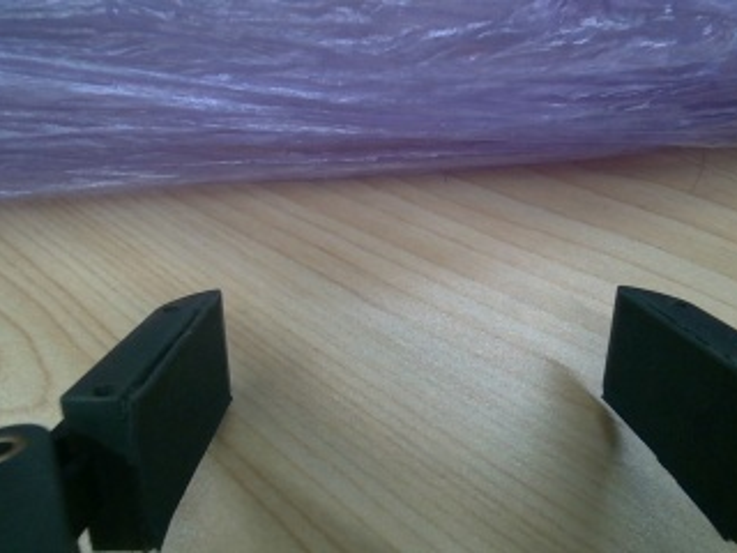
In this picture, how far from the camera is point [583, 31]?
Approximately 10.9 centimeters
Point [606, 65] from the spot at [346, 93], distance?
Approximately 5.8 centimeters
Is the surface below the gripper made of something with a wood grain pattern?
Yes, it has a wood grain.
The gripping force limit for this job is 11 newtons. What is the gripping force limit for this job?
The gripping force limit is 11 newtons.
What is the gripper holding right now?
Nothing, it's empty.
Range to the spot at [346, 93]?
Approximately 11.2 centimeters
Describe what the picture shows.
Two dark gripper fingers are open above a light wooden surface, with something purple and shiny, like plastic wrapping, lying across the far side.
